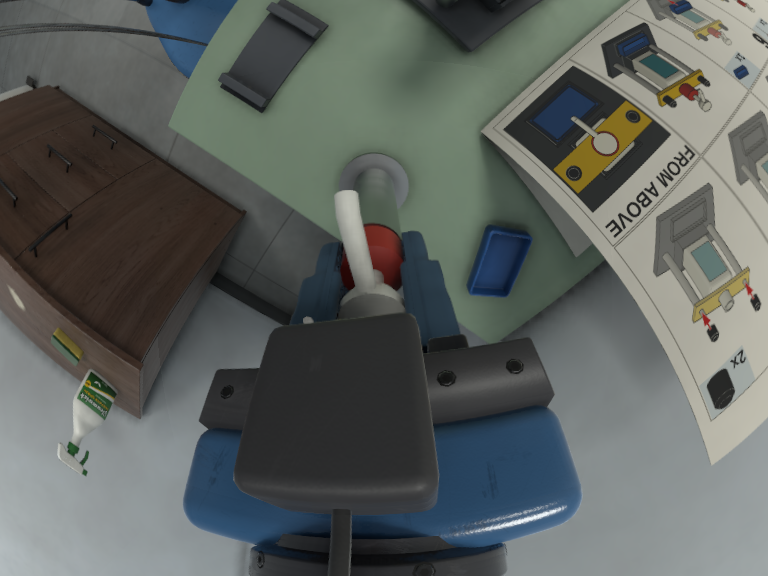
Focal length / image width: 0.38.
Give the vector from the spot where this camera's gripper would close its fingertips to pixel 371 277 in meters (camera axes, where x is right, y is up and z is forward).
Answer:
(0.001, -0.012, -0.052)

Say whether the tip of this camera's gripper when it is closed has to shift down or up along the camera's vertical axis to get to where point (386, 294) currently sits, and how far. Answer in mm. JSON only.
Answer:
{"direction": "down", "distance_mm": 19}

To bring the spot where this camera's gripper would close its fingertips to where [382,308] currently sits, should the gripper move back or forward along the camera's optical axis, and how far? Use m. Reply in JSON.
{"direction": "back", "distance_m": 0.046}

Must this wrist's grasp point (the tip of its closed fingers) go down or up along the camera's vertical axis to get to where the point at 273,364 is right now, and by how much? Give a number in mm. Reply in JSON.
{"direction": "down", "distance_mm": 30}

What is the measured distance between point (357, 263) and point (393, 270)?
0.039 m

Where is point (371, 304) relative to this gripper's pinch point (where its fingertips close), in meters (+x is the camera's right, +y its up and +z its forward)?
(0.000, -0.022, -0.047)

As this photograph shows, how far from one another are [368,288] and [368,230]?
4.5cm

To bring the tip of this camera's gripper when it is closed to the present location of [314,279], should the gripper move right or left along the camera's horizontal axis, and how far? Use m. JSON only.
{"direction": "left", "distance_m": 0.025}

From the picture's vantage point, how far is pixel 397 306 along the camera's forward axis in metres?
0.111

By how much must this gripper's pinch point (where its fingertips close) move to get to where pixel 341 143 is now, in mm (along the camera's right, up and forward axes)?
(-30, 103, 60)

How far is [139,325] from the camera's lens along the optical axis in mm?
505

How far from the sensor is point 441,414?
60 millimetres

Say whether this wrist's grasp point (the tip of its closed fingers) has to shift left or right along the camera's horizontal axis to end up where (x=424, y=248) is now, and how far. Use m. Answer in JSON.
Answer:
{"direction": "right", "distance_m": 0.024}

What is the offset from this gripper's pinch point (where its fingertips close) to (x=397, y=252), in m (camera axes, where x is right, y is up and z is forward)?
(0.011, 0.000, -0.023)

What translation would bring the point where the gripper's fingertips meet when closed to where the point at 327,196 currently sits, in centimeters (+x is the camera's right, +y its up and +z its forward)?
(-4.5, 6.6, 9.0)

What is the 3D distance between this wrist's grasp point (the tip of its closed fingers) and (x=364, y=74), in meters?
0.150

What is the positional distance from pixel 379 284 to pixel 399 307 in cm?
1.2

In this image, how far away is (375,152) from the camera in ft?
0.733

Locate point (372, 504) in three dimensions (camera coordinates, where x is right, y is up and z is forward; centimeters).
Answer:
(-0.2, -3.0, 3.3)

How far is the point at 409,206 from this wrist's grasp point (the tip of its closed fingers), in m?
0.118
